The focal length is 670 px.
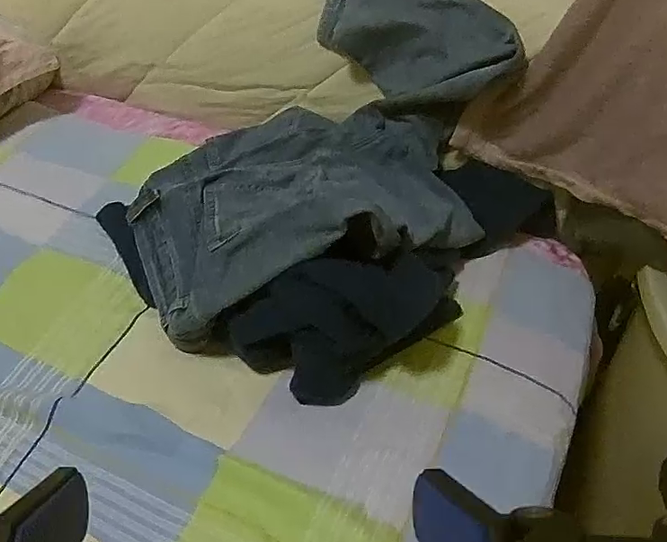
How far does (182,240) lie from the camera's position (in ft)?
2.301

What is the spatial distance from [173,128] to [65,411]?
1.539 feet

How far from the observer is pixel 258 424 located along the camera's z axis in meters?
0.618

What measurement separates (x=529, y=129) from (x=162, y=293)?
18.07 inches

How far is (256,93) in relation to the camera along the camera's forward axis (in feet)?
2.976

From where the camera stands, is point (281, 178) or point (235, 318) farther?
point (281, 178)

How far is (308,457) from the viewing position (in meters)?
0.597

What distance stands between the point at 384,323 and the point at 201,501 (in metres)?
0.227

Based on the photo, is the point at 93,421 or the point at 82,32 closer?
the point at 93,421

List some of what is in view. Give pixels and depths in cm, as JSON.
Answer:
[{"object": "checked bedspread", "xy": [50, 371], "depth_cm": 63.6}]

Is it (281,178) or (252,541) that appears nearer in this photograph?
(252,541)

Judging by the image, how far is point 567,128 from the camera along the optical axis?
2.525 ft

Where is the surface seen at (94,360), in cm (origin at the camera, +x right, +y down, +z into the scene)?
(-23.4, 8.6, 65.3)

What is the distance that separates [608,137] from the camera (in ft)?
2.453

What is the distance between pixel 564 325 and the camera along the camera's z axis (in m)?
0.743

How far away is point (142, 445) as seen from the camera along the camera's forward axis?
589 mm

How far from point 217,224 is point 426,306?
0.713 ft

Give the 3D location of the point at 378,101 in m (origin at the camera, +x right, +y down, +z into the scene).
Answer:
(0.058, -0.209, 0.839)
